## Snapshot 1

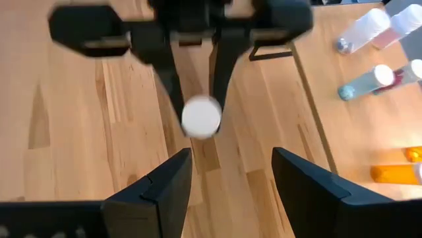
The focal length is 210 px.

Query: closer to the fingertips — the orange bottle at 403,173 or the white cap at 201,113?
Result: the white cap
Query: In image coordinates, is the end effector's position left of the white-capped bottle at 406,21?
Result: yes
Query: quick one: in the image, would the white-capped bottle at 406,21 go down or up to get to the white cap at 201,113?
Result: down
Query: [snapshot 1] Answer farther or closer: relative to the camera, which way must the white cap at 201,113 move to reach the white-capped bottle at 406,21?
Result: farther
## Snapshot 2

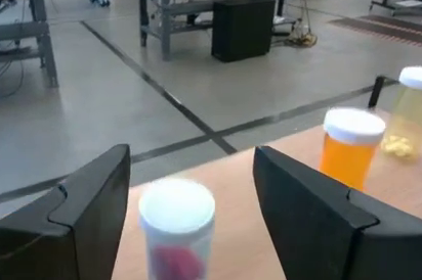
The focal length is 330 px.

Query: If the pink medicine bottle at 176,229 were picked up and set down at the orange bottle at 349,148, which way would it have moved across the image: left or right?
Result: right
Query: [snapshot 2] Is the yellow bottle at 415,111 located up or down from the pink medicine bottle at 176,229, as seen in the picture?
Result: up
